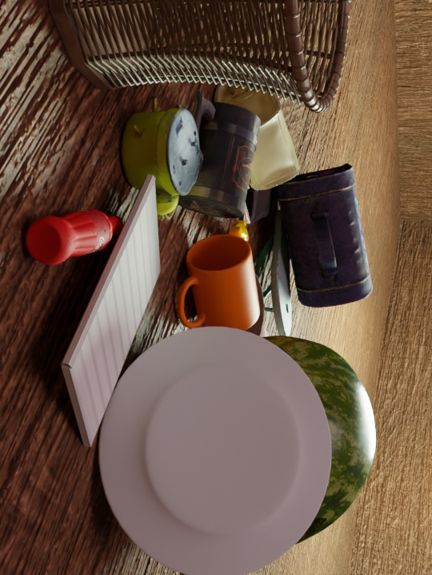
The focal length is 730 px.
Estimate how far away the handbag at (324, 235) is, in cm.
118.4
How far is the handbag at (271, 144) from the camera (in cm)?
94.2
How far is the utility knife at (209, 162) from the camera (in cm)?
87.4
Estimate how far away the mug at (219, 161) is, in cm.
79.8
